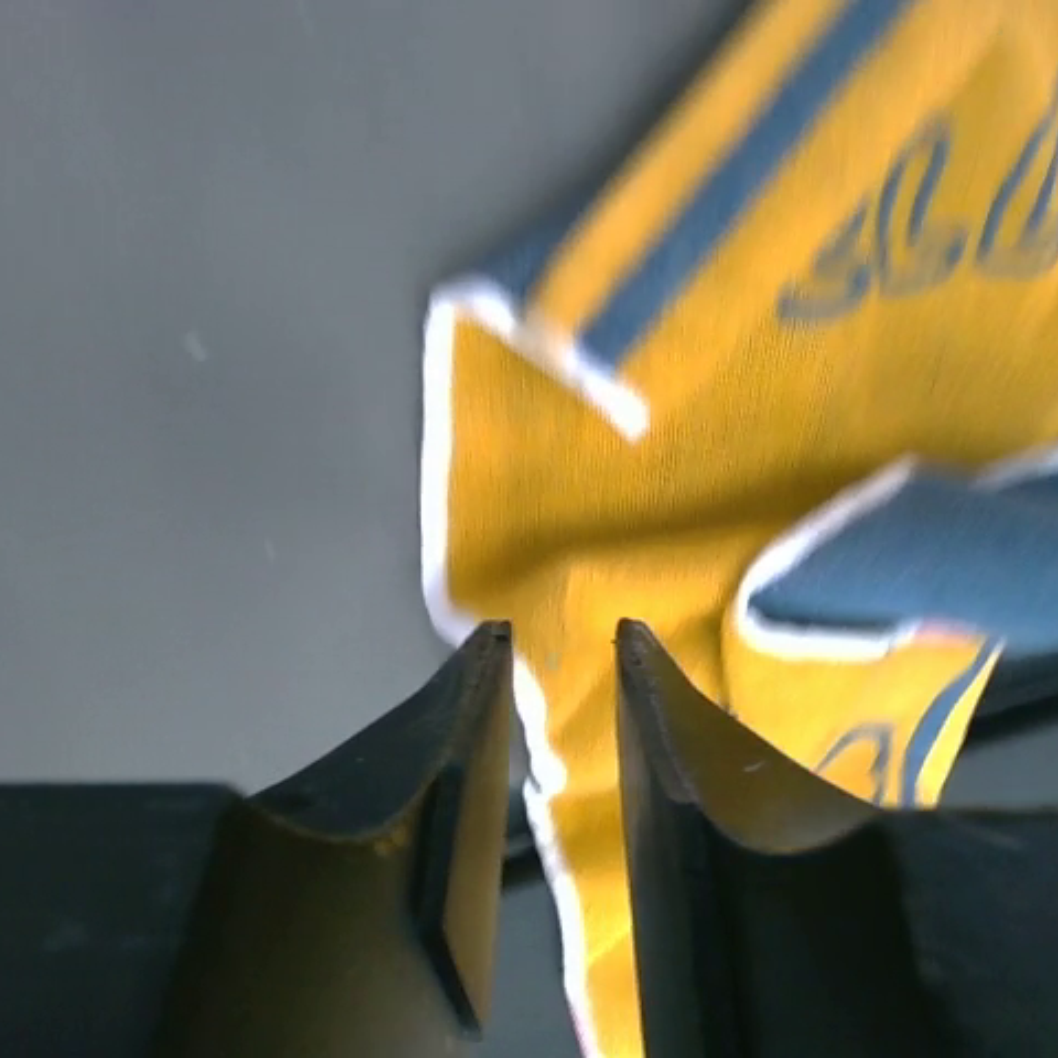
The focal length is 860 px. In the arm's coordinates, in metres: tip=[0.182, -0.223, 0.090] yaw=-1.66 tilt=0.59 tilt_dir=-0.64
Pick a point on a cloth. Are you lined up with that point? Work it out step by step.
Cloth: pixel (805, 406)
Where the gripper would land: (462, 497)
Offset right in the image: about 0.097 m
Offset up in the image: about 0.016 m
Image right, in the arm's axes = (cos(yaw), sin(yaw)) = (cos(-1.66), sin(-1.66)) = (-0.089, -0.996)
Image up, in the arm's axes = (-sin(yaw), cos(yaw)) = (0.996, -0.089)
Move = offset right * image right + offset up * image up = 0.097 * (-0.089, -0.996) + 0.016 * (0.996, -0.089) = (0.007, -0.098) m
Goal = tip + move = (0.182, -0.223) + (0.007, -0.098) = (0.189, -0.321) m
Distance to move = sqrt(0.007^2 + (-0.098)^2) = 0.098 m
Lined up (within 0.02 m)? 0.098 >= 0.02, so no
